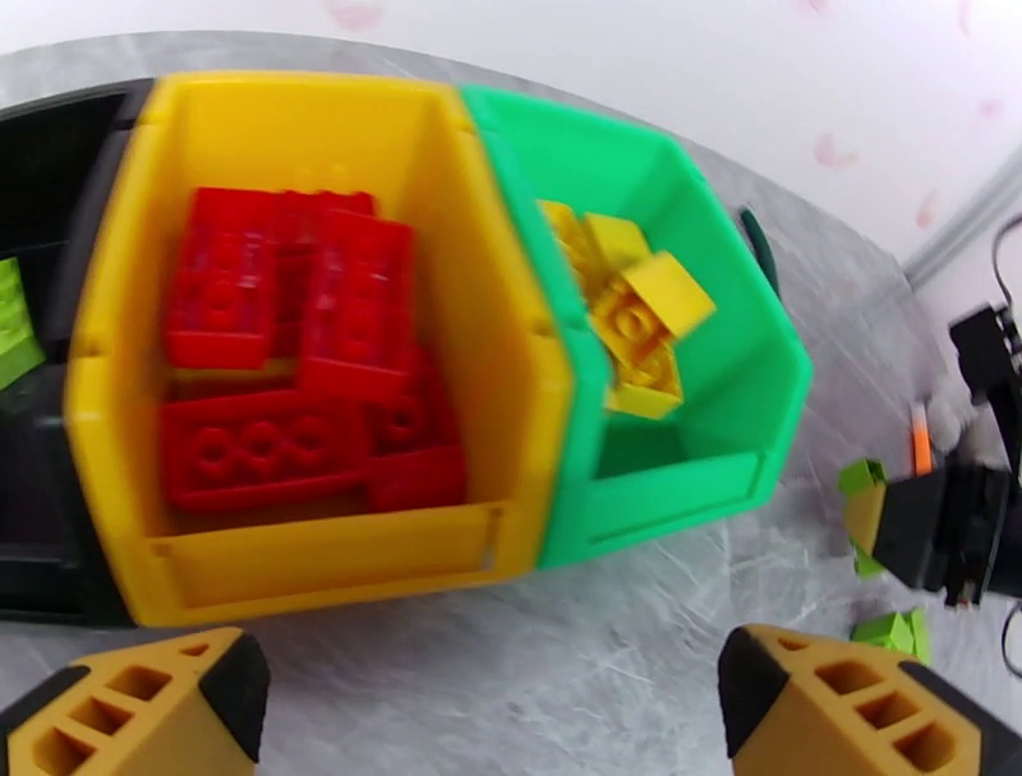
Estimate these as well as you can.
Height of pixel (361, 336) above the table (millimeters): 45
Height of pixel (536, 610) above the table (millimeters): 0
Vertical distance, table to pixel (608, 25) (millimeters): 72
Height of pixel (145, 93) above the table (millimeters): 78
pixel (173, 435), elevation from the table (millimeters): 27
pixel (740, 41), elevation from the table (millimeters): 116
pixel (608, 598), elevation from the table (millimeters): 0
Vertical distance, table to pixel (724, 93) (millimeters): 62
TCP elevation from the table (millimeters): 86
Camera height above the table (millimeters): 181
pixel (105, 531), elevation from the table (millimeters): 59
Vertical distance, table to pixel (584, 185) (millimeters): 42
